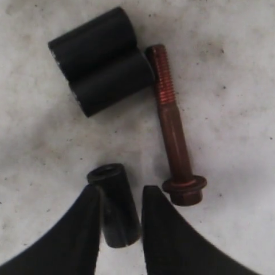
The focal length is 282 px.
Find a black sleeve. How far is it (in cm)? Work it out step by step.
Pixel: (115, 209)
Endpoints: (103, 165), (127, 245)
Size in pixels = √((127 - 103)² + (245 - 165)²) = 84 px
True size ≈ 3.6 cm
Depth = focal length × true size / size in pixels = 282 × 3.6 / 84 = 12.1 cm
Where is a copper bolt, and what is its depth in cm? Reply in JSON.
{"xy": [173, 132], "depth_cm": 12.7}
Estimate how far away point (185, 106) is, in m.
0.136
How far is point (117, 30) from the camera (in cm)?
11.2
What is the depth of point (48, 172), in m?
0.132
